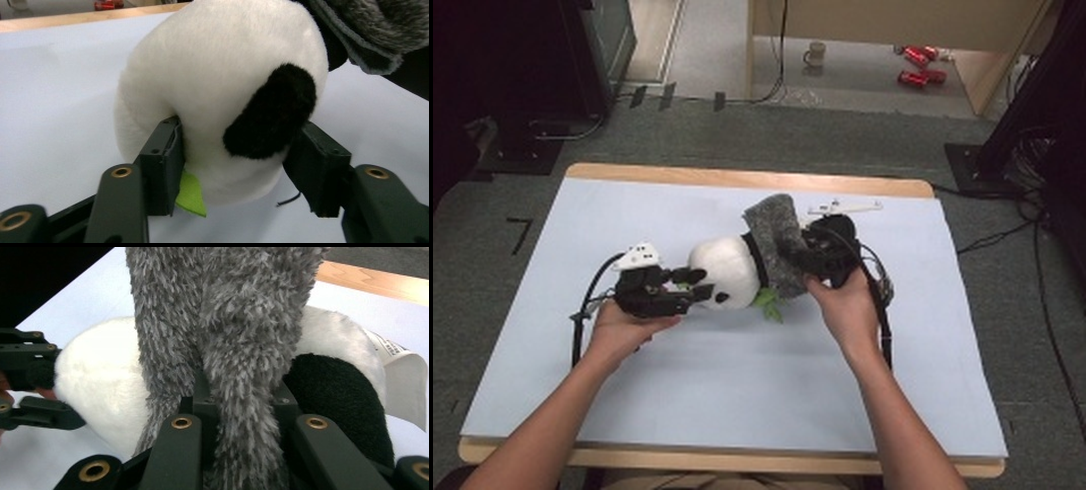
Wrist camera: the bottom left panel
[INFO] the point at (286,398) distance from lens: 3.2 in
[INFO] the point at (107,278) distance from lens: 17.5 in
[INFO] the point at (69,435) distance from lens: 11.2 in
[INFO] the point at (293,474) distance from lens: 2.8 in
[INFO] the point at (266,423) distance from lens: 2.9 in
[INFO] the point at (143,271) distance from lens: 3.9 in
